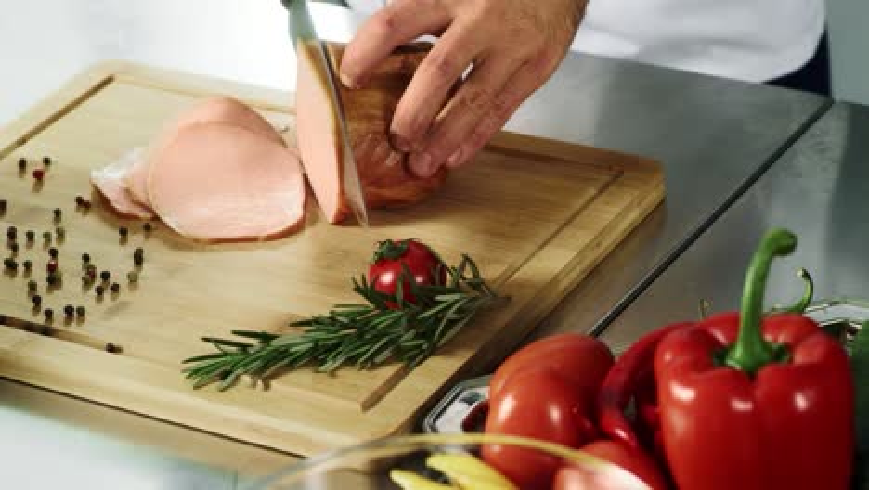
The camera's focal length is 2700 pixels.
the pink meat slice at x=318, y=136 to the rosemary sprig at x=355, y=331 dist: 0.20 meters.
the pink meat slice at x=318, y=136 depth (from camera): 1.66 meters.
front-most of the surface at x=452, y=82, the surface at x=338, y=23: The surface at x=452, y=82.
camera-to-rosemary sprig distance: 1.50 meters.
